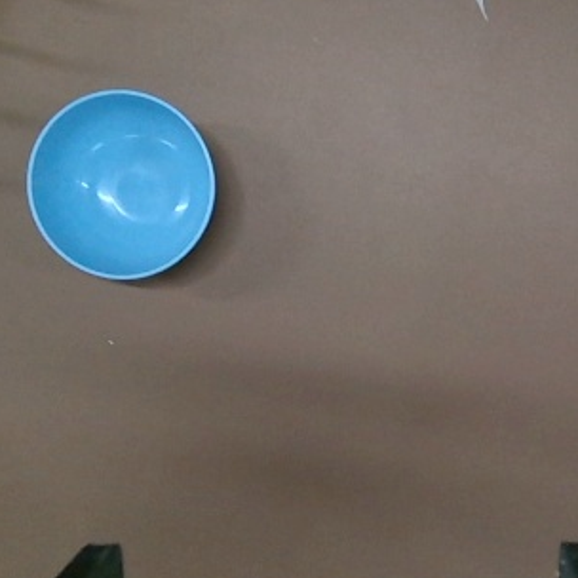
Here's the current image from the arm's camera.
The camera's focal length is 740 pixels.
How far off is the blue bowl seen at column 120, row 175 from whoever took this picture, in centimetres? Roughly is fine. 56 cm
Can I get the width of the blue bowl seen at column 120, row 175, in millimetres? 131 mm
